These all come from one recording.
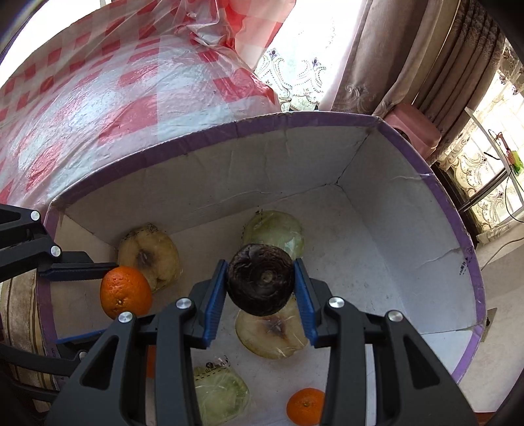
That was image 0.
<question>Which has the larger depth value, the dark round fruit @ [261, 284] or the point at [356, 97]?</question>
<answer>the point at [356, 97]</answer>
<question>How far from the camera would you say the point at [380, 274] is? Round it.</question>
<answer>roughly 0.20 metres</answer>
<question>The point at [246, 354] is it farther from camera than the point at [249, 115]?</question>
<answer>yes</answer>
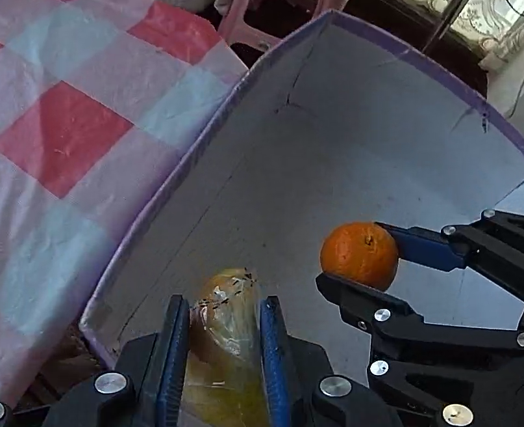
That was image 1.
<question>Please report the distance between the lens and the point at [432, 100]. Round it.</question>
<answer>roughly 0.33 metres</answer>
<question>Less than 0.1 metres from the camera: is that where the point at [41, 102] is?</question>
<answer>no</answer>
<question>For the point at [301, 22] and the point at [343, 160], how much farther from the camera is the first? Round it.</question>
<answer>roughly 1.02 metres</answer>
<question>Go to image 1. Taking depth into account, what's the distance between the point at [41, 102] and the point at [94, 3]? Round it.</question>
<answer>roughly 0.10 metres</answer>
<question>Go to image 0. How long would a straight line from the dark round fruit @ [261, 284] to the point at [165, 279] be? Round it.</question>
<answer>roughly 0.10 metres</answer>
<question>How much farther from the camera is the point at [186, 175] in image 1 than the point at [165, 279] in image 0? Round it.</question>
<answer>0.04 metres</answer>
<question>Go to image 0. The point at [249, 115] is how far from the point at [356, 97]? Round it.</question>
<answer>roughly 0.92 metres</answer>
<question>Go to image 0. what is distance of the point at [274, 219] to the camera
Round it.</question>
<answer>roughly 0.19 metres</answer>
